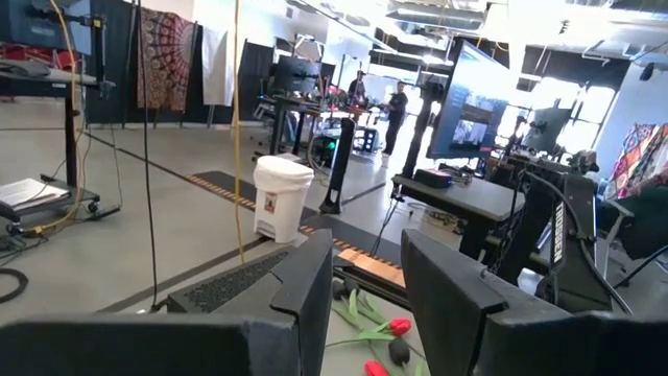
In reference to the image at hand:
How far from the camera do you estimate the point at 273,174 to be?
98.87 inches

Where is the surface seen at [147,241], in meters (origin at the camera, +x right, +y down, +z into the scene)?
(-1.307, 0.348, 2.323)

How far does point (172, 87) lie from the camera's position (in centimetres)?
503.4

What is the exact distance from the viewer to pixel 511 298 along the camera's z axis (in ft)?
0.207

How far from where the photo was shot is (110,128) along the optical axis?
175.72 inches

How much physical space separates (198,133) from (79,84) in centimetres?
338.4

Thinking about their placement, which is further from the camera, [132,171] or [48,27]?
[132,171]

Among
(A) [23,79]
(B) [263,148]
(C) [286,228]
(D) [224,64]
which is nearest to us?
(A) [23,79]

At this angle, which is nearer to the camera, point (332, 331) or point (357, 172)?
point (332, 331)

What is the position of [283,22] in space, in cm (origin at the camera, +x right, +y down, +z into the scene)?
(-86.7, -274.2, 546.6)

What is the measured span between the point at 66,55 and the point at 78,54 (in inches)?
2.59

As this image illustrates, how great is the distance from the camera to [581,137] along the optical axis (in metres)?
4.926

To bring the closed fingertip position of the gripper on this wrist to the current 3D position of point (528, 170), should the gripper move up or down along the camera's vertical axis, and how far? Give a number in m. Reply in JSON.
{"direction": "up", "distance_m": 0.054}

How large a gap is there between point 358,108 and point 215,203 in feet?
9.482

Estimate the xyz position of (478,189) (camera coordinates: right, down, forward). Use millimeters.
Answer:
(625, -8, 1487)

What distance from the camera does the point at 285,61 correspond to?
4177mm

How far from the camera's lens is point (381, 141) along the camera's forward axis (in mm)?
5616

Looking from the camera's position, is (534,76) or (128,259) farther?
(534,76)

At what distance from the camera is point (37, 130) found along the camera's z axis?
12.180 feet

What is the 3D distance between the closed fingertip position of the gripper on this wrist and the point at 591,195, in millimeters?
504

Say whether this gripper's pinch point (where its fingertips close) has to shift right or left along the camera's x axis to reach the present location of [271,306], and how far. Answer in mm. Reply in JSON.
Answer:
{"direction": "left", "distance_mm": 22}

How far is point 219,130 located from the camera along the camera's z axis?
587.5 cm

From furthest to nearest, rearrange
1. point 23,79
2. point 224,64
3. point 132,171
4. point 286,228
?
1. point 224,64
2. point 132,171
3. point 286,228
4. point 23,79

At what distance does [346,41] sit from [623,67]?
4.029 meters

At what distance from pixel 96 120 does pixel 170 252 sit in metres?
3.121

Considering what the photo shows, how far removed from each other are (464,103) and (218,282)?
1129mm

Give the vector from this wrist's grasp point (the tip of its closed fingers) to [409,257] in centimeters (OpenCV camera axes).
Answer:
(1.1, 0.0, -1.2)
